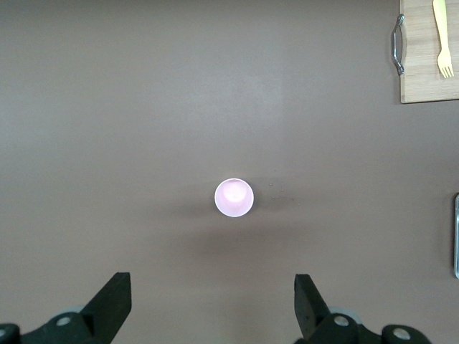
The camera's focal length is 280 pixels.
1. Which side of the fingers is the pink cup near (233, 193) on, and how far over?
right by 0.5 inches
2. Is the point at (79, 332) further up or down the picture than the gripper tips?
down
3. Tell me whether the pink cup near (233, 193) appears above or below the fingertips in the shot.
above
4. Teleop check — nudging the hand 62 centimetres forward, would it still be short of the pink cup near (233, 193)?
no
